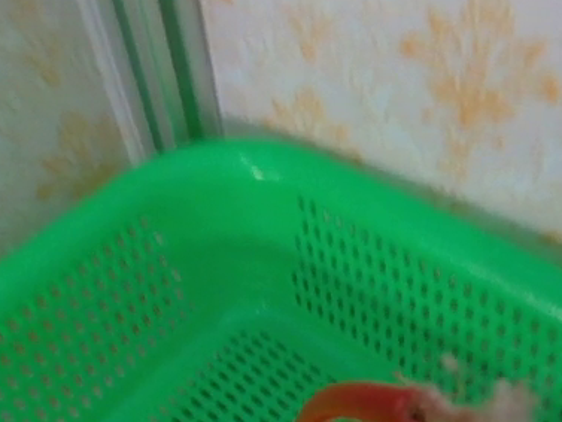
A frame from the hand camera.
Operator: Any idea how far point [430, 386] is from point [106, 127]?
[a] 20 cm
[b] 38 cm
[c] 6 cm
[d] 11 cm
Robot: [a] 20 cm
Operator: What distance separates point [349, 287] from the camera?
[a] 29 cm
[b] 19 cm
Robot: [a] 29 cm
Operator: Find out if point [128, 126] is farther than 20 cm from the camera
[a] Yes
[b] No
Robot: [a] Yes
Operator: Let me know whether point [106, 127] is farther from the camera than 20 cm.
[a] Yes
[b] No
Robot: [a] Yes
